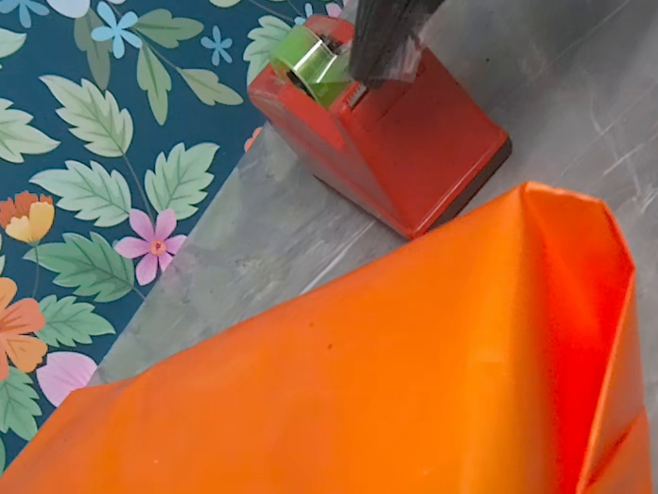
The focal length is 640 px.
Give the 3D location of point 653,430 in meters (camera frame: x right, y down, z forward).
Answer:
(0.086, 0.045, 0.154)

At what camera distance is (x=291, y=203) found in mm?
429

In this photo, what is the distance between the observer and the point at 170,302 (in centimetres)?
47.1

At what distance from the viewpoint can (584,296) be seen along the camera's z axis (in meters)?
0.114

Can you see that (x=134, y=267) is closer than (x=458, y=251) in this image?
No

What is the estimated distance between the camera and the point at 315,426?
0.392 ft

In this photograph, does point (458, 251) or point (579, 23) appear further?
point (579, 23)

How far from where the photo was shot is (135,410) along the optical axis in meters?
0.185

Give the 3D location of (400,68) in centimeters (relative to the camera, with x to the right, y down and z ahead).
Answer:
(2.5, -5.4, 22.5)

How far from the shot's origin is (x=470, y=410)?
92mm

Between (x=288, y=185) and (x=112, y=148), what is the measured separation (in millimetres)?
180

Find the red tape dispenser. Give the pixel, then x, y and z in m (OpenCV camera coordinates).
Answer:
(406, 161), at (0.034, -0.031, 0.272)

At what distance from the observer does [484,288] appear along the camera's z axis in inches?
4.31

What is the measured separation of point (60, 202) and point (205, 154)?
12.5 centimetres

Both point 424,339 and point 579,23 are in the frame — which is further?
point 579,23

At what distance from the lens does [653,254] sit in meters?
0.192

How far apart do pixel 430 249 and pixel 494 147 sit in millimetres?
161

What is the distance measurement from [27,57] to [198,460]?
1.531 feet
